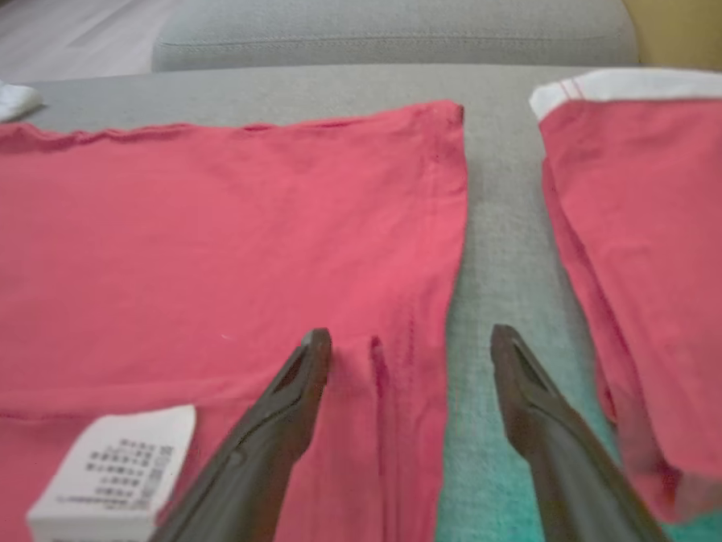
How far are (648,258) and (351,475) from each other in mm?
101

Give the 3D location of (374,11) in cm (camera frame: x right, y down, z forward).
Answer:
(1.5, -25.8, 41.6)

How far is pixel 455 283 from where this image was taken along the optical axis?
0.451 ft

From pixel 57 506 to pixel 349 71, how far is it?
10.55 inches

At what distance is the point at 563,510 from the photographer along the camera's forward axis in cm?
5.7

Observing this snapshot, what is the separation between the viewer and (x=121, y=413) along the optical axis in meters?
0.115

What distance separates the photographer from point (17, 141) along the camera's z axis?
0.744 feet

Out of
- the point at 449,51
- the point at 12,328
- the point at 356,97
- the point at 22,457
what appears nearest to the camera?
the point at 22,457

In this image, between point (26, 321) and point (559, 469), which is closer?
point (559, 469)

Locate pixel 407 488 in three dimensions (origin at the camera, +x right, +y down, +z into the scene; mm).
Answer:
(12, 55, 95)

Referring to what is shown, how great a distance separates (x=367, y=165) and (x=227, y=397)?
10.9 cm

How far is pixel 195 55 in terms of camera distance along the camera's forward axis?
1.508 ft

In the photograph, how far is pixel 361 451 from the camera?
0.327 feet

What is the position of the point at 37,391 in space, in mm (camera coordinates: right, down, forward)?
(-98, 37, 125)

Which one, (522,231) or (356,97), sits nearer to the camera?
(522,231)

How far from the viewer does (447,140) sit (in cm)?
16.5

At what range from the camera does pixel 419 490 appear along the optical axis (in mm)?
94

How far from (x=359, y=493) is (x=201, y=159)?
16.4 centimetres

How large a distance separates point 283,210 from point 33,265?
98mm

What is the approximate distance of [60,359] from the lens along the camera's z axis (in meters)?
0.134

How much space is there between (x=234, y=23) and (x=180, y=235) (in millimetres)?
380

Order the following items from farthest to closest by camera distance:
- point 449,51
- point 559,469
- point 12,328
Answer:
point 449,51, point 12,328, point 559,469

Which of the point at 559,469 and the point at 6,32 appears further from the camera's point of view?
the point at 6,32
